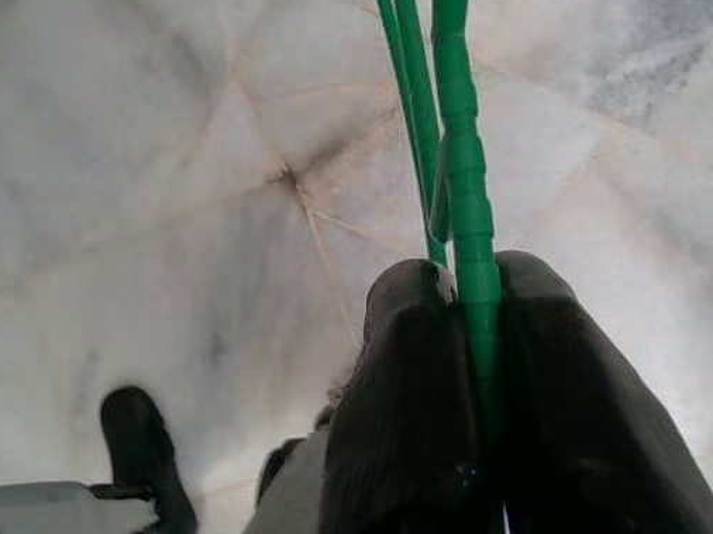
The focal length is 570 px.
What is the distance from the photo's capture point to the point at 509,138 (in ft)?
2.032

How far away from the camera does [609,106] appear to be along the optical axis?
609 millimetres

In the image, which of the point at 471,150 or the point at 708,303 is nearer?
the point at 471,150

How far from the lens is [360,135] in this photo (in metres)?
0.636

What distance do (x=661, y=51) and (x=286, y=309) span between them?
1.648 feet

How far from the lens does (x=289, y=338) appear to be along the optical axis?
64.4cm

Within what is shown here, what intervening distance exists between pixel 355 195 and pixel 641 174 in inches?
12.34

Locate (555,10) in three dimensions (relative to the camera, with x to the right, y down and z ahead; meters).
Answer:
(0.222, -0.285, 0.615)

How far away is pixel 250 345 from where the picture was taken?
2.128 ft

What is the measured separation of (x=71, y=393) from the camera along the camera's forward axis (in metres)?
0.675

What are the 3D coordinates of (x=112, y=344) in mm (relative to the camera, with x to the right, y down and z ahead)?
(-281, 89, 668)

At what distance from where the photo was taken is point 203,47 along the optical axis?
25.94 inches

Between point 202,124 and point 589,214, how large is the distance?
449 mm

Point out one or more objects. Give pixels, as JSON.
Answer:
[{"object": "green wire hanger", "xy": [448, 99]}]

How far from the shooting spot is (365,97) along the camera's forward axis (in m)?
0.635

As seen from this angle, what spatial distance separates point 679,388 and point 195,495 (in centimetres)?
54.9

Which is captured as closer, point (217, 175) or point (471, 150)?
point (471, 150)
